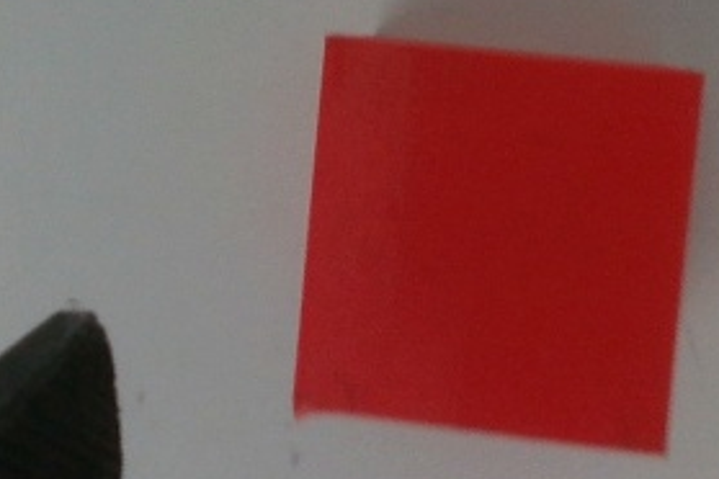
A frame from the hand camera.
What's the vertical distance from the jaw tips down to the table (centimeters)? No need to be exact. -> The tips are 8 cm up.
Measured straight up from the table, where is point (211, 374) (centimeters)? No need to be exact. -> Its height is 0 cm.
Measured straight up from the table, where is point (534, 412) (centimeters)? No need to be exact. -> Its height is 4 cm.
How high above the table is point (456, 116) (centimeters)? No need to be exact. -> Its height is 4 cm.
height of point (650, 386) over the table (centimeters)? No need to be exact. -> It's 4 cm up.
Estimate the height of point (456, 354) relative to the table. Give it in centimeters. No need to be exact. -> Its height is 4 cm.
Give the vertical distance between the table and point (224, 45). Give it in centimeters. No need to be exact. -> Its height is 0 cm.
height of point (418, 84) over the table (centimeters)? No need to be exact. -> It's 4 cm up.
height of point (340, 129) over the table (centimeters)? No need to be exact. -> Its height is 4 cm.
